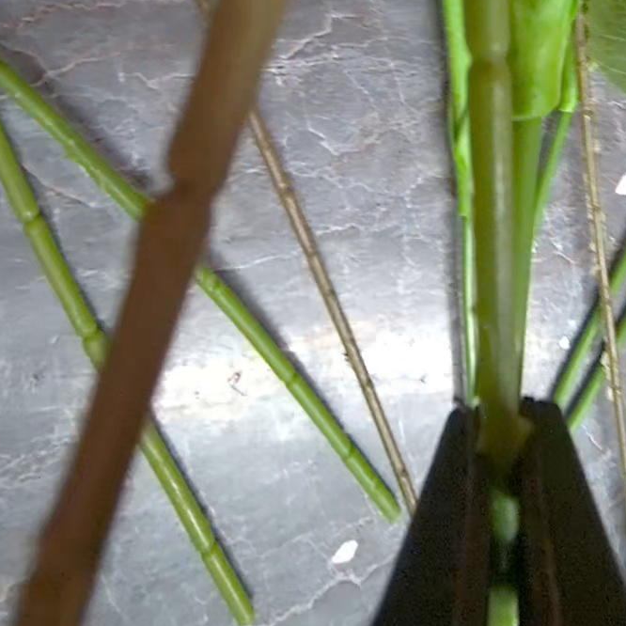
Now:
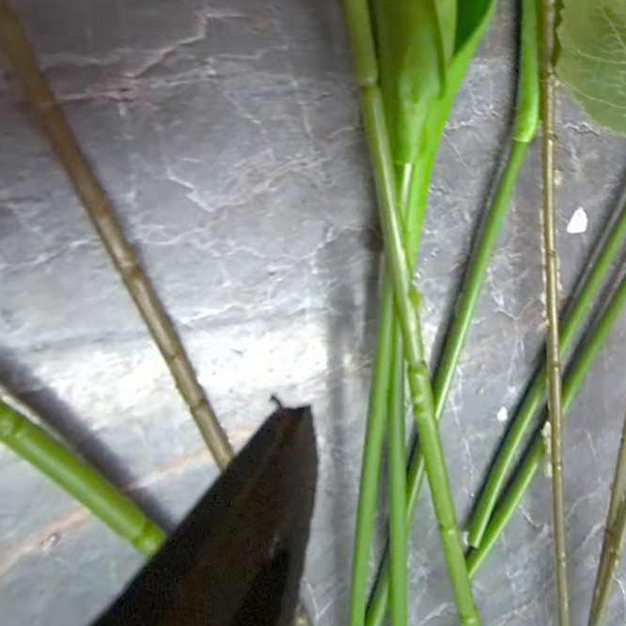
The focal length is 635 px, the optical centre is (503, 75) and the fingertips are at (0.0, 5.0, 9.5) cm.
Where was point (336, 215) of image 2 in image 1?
[424, 164]
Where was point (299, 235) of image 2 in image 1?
[397, 177]
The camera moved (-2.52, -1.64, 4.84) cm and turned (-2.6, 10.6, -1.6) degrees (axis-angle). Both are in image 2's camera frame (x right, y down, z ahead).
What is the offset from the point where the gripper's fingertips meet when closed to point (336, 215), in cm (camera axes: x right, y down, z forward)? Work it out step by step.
In image 1: (424, 164)
Lens distortion: small
Without the rotation = (424, 164) rotated by (2.6, -10.6, 1.6) degrees = (299, 134)
Shift in y = 134 - 215 = -81 px
Pixels from centre = 134 - 75 = 59 px
Depth = (focal length × move down - pixels from centre × move ahead) / shift = (635 × (-1.64) - 59 × 4.84) / (-81) = (-1041.4 - 285.56) / (-81) = -1326.96 / (-81) = 16.4 cm
Right of the camera ≈ -4.3 cm
Down from the camera ≈ 3.4 cm
Offset = (right, down, depth) - fingertips = (-4.3, 3.4, 16.4) - (0.0, 5.0, 9.5) = (-4.3, -1.6, 6.9) cm
Between the fingers? no
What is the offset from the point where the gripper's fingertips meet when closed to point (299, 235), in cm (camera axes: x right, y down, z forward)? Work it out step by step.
In image 1: (397, 177)
Lens distortion: small
Without the rotation = (397, 177) rotated by (2.6, -10.6, 1.6) degrees = (269, 147)
Shift in y = 147 - 235 = -88 px
Pixels from centre = 147 - 75 = 72 px
Depth = (focal length × move down - pixels from centre × move ahead) / shift = (635 × (-1.64) - 72 × 4.84) / (-88) = (-1041.4 - 348.48) / (-88) = -1389.88 / (-88) = 15.8 cm
Right of the camera ≈ -5.1 cm
Down from the camera ≈ 3.7 cm
Offset = (right, down, depth) - fingertips = (-5.1, 3.7, 15.8) - (0.0, 5.0, 9.5) = (-5.1, -1.3, 6.3) cm
Between the fingers? no
